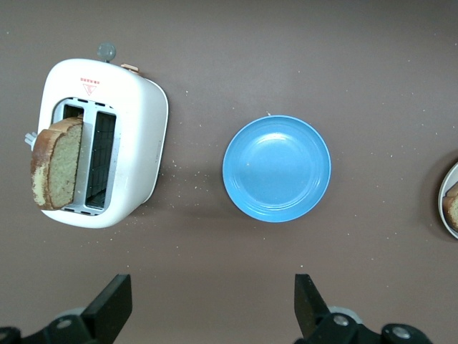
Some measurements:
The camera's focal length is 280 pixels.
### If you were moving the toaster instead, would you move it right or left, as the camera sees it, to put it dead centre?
right

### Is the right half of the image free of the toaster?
yes

